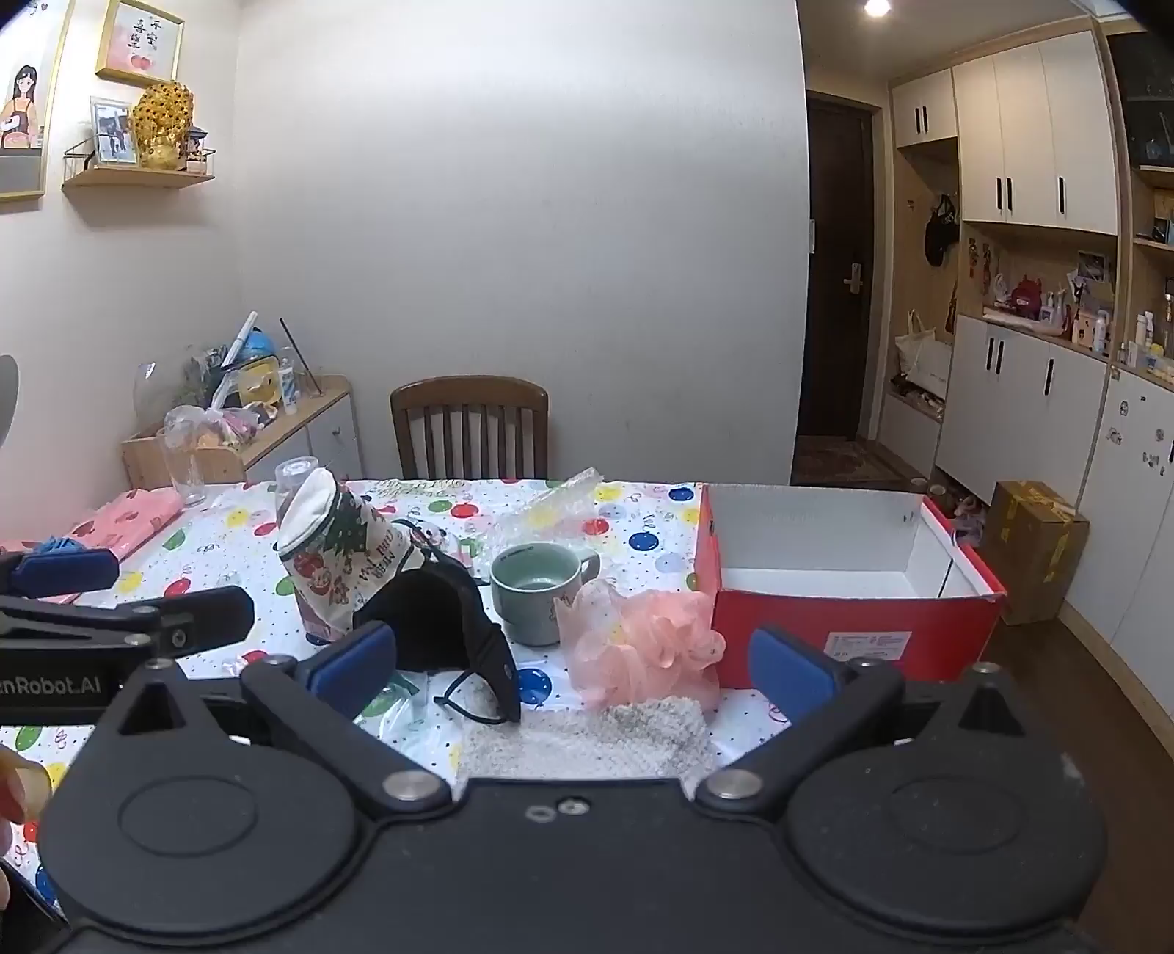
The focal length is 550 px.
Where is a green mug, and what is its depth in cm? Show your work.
Pixel: (532, 574)
Edge pixels: (528, 645), (550, 543)
Size in pixels = √((550 − 528)² + (645 − 543)²) = 104 px
Actual size ≈ 10.6 cm
Depth = focal length × actual size ÷ size in pixels = 550 × 10.6 ÷ 104 = 56.1 cm
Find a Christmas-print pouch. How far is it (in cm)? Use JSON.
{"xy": [340, 551], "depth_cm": 46.9}
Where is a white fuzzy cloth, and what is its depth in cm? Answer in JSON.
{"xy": [662, 737], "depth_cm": 35.7}
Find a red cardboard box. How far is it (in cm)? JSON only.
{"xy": [853, 571], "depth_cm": 60.2}
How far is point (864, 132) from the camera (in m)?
2.355
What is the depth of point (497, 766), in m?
0.371
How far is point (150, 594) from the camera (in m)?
0.567
